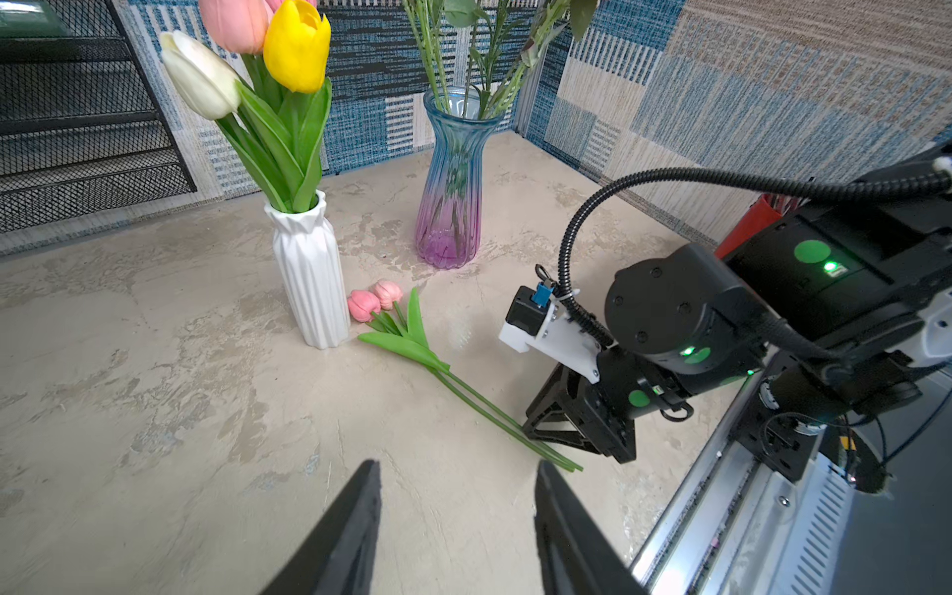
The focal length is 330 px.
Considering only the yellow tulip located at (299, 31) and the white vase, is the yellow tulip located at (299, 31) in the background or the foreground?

The foreground.

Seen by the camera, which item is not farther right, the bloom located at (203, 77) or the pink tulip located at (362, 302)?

The bloom.

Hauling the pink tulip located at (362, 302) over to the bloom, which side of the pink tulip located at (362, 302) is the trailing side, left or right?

Right.

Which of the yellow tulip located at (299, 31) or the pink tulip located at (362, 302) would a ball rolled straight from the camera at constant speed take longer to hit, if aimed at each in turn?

The pink tulip.

